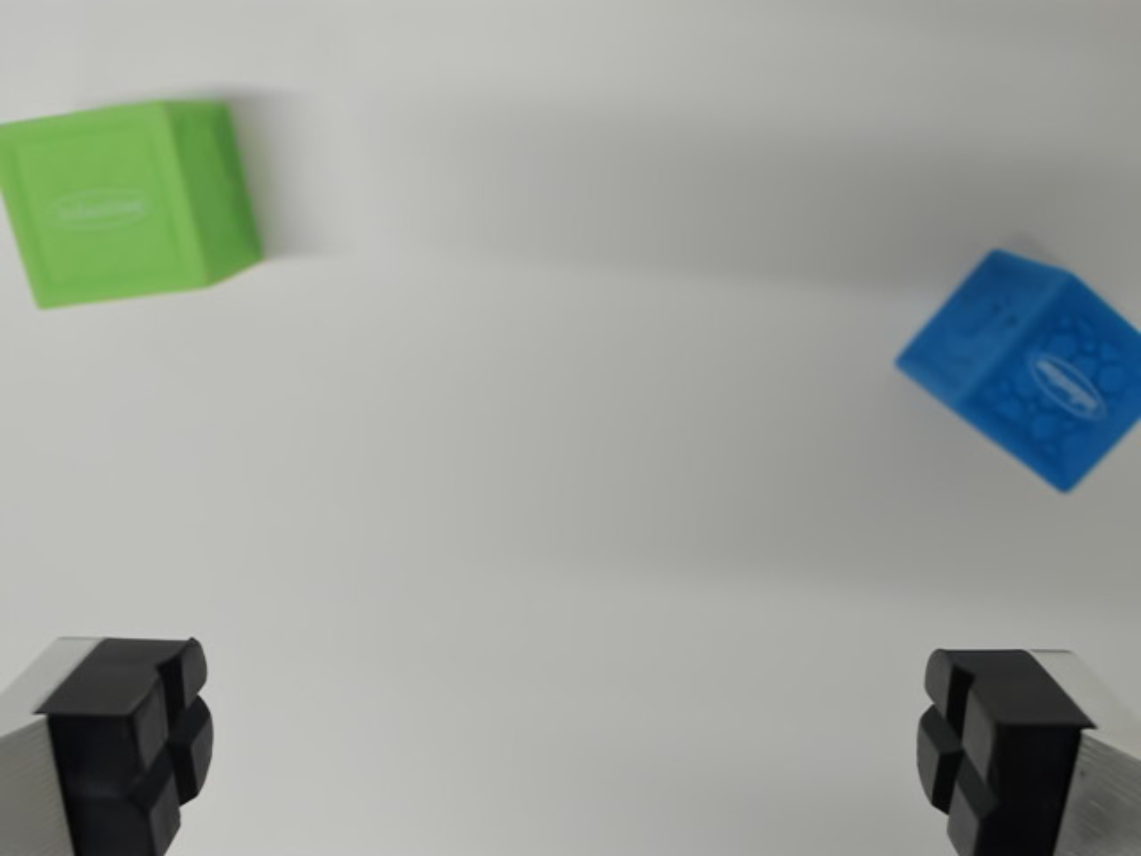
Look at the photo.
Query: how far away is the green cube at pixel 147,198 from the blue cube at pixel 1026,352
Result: 0.273m.
